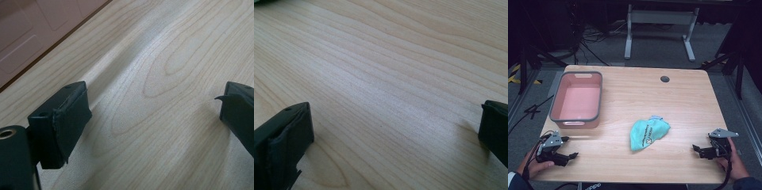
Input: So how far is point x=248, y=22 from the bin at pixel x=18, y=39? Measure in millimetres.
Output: 168 millimetres
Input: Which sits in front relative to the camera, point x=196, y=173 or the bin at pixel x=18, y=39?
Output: Point x=196, y=173
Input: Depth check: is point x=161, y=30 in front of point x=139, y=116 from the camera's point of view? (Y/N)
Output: N
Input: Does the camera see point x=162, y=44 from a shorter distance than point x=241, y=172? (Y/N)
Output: N
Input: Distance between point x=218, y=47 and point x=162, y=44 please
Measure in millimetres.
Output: 42 millimetres
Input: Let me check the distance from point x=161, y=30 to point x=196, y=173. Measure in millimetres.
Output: 102 millimetres
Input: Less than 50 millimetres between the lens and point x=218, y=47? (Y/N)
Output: N
